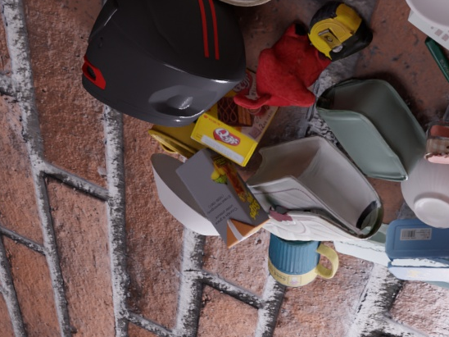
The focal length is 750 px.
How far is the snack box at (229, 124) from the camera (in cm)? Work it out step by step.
Endpoints: (254, 73), (212, 149)
True span: about 11.5 cm
Span in pixels = sqrt((254 - 212)^2 + (149 - 73)^2) = 87 px
Distance = focal length * true span / span in pixels = 750 * 11.5 / 87 = 99.1 cm
